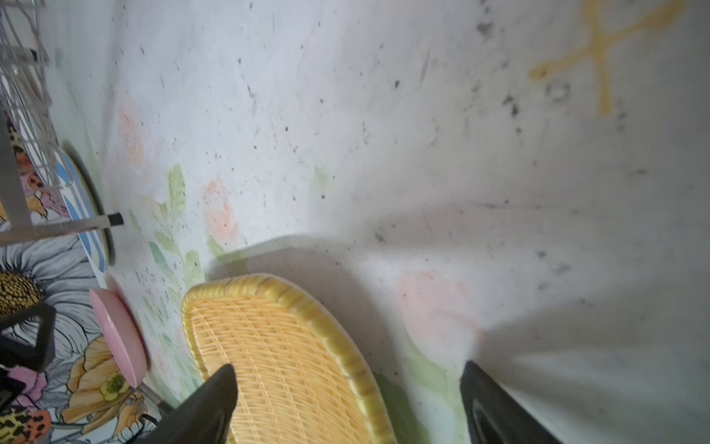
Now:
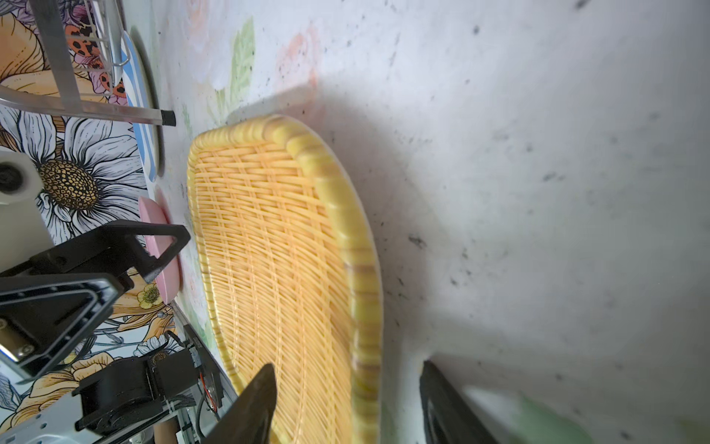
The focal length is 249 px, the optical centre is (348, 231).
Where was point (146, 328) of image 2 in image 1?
[115, 420]
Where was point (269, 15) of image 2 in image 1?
[191, 166]
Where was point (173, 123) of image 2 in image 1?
[121, 223]
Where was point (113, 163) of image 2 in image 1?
[53, 260]
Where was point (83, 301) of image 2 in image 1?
moved
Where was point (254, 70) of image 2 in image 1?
[187, 196]
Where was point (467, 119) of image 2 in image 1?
[302, 236]
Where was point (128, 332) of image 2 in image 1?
[95, 432]
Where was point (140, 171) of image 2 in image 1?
[85, 261]
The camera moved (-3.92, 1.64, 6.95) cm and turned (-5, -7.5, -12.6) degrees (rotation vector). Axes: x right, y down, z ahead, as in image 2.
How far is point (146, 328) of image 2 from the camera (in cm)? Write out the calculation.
In image 1: (115, 420)
Lens distortion: small, but non-square pixels can throw off triangulation
Estimated depth ≈ 63.6 cm
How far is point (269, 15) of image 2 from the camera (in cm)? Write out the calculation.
In image 1: (191, 166)
Lens distortion: small, but non-square pixels can throw off triangulation
Estimated depth ≈ 12.4 cm
